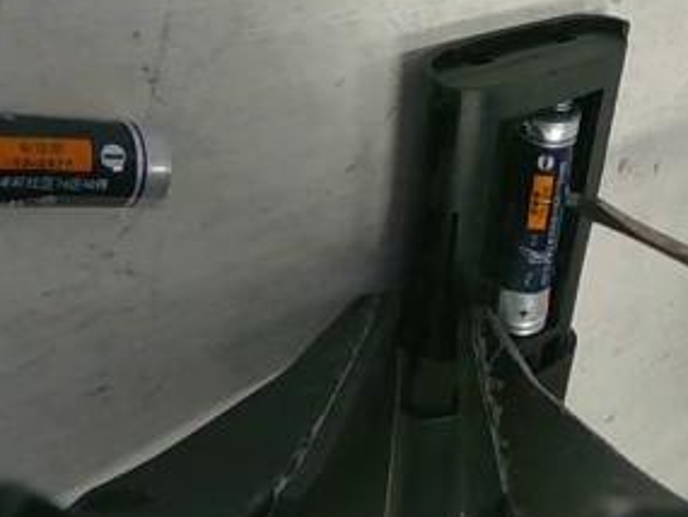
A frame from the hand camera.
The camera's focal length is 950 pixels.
### What's the depth to the point at (457, 291)? Report lengths in m. Leave out the unit.
0.144

### Straight-line distance, the point at (457, 291) to the point at (184, 361)? Report lengths in m. Leave out the unit.
0.041

### Could you check which is nearer to the camera, the point at (80, 192) or the point at (353, 281)?
point at (80, 192)

### Let me know the depth of the point at (170, 204). Report lengths in m. Leave out the unit.
0.121

### How much distance separates the camera from the point at (315, 211)? Report lengths in m. Leave out the unit.
0.135

